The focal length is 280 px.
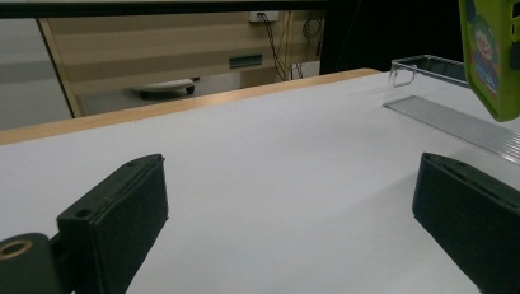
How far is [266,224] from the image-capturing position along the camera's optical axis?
0.228 m

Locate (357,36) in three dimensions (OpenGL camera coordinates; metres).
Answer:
(0.487, 0.551, -1.371)

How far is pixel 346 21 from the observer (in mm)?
1402

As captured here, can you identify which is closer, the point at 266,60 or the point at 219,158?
the point at 219,158

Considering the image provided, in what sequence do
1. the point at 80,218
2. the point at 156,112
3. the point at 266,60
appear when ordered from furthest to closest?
the point at 266,60
the point at 156,112
the point at 80,218

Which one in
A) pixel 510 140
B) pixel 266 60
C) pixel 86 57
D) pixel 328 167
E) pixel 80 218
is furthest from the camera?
pixel 266 60

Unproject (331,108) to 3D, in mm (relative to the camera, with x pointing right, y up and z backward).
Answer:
(113, 61, -439)

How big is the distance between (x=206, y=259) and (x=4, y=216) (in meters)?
0.178

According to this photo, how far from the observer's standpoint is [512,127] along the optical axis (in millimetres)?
390

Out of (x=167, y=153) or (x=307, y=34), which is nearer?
(x=167, y=153)

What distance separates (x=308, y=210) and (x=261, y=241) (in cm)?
5.4

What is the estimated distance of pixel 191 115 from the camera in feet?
1.321

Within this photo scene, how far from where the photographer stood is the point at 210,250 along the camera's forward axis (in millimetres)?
205

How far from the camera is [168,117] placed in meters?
0.395

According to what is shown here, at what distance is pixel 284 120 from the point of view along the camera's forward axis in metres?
0.398

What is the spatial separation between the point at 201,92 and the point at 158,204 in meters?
2.141

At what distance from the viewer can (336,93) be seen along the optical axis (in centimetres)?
50.0

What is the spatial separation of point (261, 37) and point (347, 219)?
1479 mm

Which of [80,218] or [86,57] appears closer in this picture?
[80,218]

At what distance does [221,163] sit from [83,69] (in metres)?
1.212

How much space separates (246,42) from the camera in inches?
59.92

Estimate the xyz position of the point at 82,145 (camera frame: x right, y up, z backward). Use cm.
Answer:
(-21.1, 0.1, -32.4)

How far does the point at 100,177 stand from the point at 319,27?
67.12 inches
